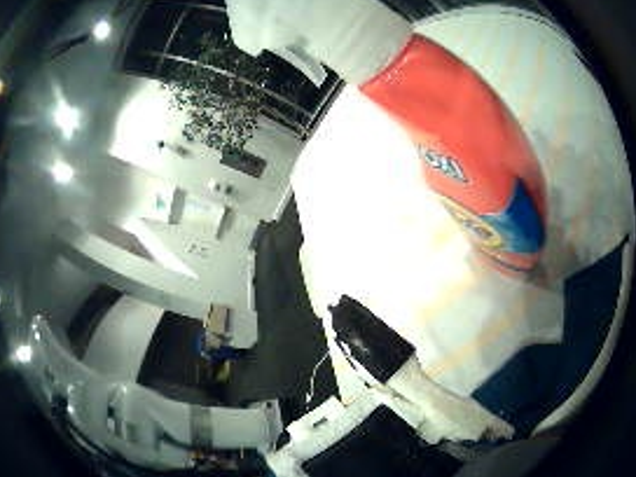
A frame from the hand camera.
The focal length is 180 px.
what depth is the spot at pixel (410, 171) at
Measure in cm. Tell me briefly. Depth: 29 cm.
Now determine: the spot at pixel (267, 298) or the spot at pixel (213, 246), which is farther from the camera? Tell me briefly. The spot at pixel (213, 246) is deeper.
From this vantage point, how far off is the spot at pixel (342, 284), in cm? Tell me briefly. Around 36 cm.
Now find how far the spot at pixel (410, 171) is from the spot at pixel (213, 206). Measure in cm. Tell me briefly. roughly 370 cm
